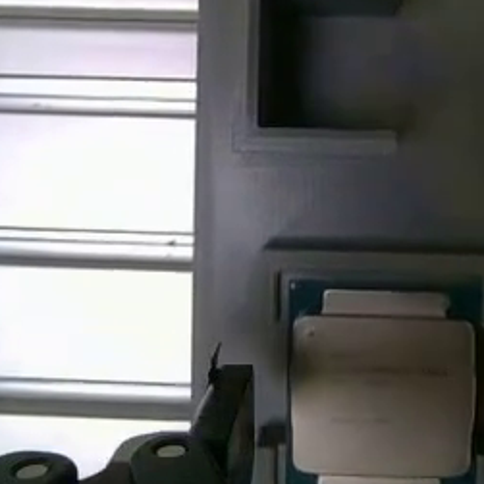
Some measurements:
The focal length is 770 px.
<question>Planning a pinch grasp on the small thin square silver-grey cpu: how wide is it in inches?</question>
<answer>Roughly 1.7 inches.</answer>
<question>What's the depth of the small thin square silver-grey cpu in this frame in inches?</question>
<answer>The depth is 6.9 inches.</answer>
